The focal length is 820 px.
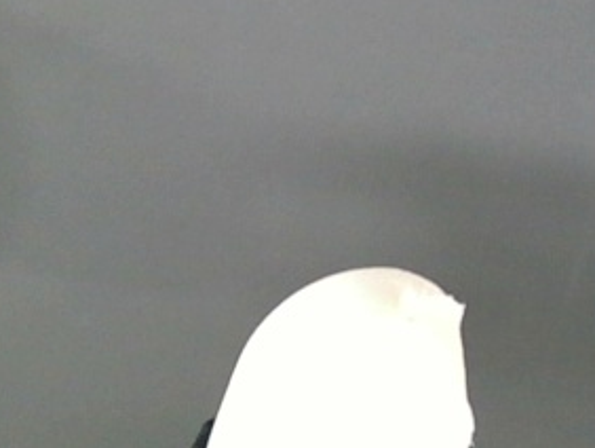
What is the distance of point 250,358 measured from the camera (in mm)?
164

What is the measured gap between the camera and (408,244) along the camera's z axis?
1.646 ft

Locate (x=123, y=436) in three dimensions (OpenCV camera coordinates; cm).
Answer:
(-11.6, 14.3, 57.5)

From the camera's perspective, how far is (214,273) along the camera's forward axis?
0.523 m

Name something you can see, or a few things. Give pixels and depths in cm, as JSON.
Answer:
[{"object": "bun", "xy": [340, 417], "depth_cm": 14.7}]

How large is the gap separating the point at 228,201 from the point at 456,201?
0.138m

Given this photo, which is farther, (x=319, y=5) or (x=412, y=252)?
(x=412, y=252)

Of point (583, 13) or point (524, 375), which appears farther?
point (524, 375)

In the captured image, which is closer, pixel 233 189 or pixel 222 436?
pixel 222 436

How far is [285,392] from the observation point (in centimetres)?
15.2

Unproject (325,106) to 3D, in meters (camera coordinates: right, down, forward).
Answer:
(0.017, -0.068, 0.475)

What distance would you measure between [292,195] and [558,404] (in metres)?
0.226

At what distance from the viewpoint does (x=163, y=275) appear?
1.728ft

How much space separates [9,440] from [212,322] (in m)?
0.171

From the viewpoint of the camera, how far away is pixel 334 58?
0.465 meters

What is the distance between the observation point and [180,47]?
1.549 ft

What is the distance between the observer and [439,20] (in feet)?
1.476
